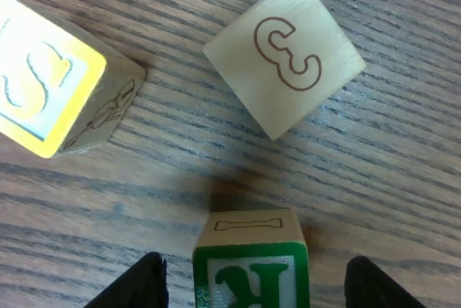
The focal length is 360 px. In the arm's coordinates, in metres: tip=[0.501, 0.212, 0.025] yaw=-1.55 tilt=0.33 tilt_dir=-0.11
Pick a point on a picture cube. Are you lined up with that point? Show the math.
Picture cube: pixel (249, 258)
Where the gripper would land: (263, 274)
Gap right in the picture ≈ -0.004 m
Gap up in the picture ≈ 0.008 m
Picture right, in the arm's axes = (cos(yaw), sin(yaw)) = (cos(-1.55), sin(-1.55)) = (0.021, -1.000)
Picture up, in the arm's axes = (-sin(yaw), cos(yaw)) = (1.000, 0.021)
Move = gap right × picture right + gap up × picture up = -0.004 × (0.021, -1.000) + 0.008 × (1.000, 0.021) = (0.008, 0.004) m
Target = tip + move = (0.501, 0.212) + (0.008, 0.004) = (0.509, 0.216) m
Distance to move = √(0.008² + 0.004²) = 0.009 m
Lined up (within 0.02 m)? 0.009 < 0.02, so yes
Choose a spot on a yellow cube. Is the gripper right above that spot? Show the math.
Yellow cube: pixel (45, 83)
Where the gripper would land: (263, 274)
Gap right in the picture ≈ -0.054 m
Gap up in the picture ≈ 0.050 m
Picture right, in the arm's axes = (cos(yaw), sin(yaw)) = (cos(-1.55), sin(-1.55)) = (0.021, -1.000)
Picture up, in the arm's axes = (-sin(yaw), cos(yaw)) = (1.000, 0.021)
Move = gap right × picture right + gap up × picture up = -0.054 × (0.021, -1.000) + 0.050 × (1.000, 0.021) = (0.049, 0.055) m
Target = tip + move = (0.501, 0.212) + (0.049, 0.055) = (0.550, 0.267) m
Distance to move = √(0.049² + 0.055²) = 0.074 m
Lined up (within 0.02 m)? 0.074 ≥ 0.02, so no
